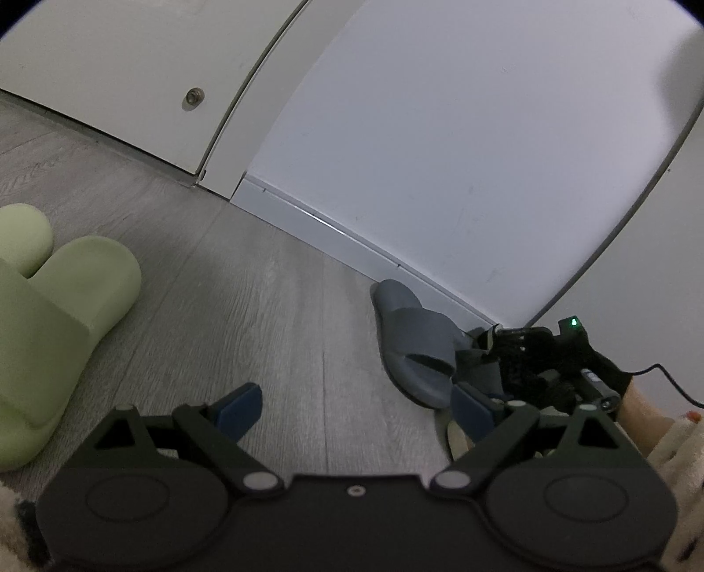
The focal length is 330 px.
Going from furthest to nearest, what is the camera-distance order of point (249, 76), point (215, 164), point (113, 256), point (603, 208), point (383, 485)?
point (603, 208) > point (215, 164) > point (249, 76) > point (113, 256) > point (383, 485)

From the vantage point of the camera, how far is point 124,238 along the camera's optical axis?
31.2 cm

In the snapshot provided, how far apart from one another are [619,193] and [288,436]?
32.20 inches

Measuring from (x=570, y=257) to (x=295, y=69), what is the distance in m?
0.692

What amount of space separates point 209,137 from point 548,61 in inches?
24.18

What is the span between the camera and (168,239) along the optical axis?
0.361 meters

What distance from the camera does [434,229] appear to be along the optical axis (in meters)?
0.599

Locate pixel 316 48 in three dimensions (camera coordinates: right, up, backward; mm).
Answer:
(-65, 387, -388)

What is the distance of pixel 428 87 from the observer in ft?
1.450

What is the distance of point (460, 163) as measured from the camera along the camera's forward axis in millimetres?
525

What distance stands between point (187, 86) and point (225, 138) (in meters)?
0.121

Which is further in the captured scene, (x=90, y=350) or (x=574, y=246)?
(x=574, y=246)

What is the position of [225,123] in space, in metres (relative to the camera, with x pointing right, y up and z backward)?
(-0.216, 0.290, -0.444)

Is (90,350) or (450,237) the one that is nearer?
(90,350)

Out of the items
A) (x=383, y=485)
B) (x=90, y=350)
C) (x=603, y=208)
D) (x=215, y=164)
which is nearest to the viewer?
(x=383, y=485)

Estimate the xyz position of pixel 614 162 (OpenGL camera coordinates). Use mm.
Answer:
(561, 308, -510)

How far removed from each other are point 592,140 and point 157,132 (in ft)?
2.706

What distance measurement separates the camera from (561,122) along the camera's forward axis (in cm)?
47.0

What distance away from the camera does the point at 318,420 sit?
31.1 centimetres

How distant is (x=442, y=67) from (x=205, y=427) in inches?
22.33

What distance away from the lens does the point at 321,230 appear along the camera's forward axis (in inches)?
22.41

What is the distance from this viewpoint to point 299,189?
0.533m
